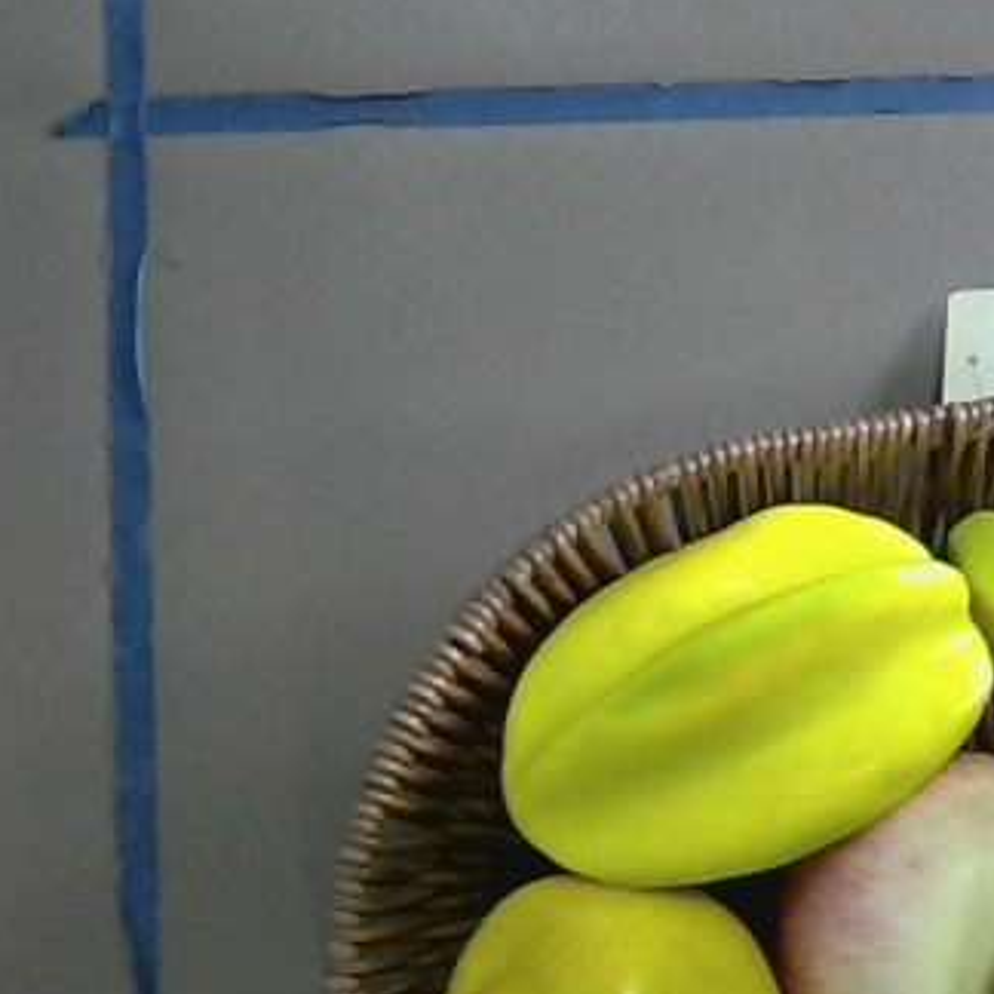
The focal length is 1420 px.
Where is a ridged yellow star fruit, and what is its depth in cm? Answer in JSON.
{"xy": [756, 691], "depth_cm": 27.0}
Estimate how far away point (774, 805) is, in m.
0.272
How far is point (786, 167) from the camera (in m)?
0.357
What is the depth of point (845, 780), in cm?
27.3
